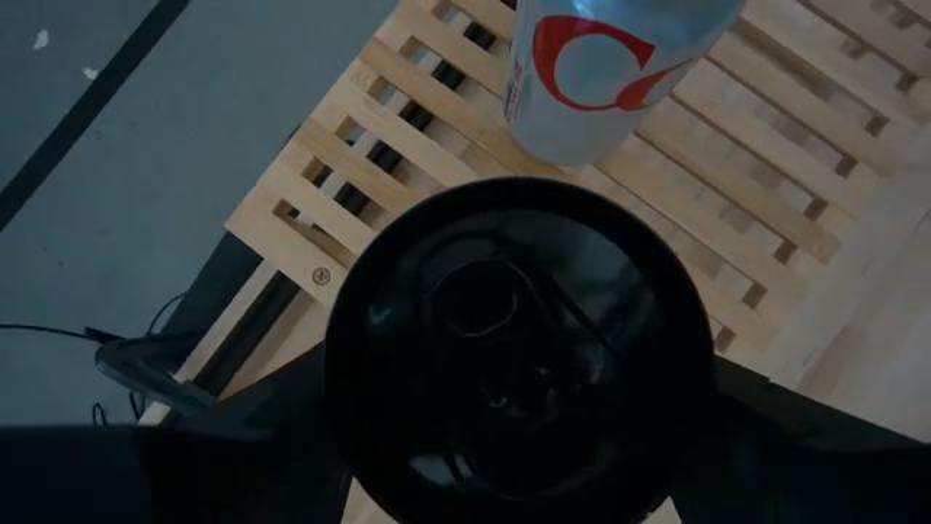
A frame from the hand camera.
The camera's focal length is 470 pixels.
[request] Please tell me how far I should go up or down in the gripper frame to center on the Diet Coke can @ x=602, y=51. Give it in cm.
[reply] up by 6.7
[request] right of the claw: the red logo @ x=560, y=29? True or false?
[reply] True.
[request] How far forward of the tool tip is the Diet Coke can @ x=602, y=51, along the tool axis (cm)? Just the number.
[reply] 4.9
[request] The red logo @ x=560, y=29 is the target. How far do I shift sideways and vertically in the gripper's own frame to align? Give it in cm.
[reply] right by 1.6, up by 7.3
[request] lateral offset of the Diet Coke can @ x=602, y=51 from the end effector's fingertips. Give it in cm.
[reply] right by 2.8
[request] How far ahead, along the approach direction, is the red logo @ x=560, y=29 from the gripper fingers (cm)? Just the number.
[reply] 5.3
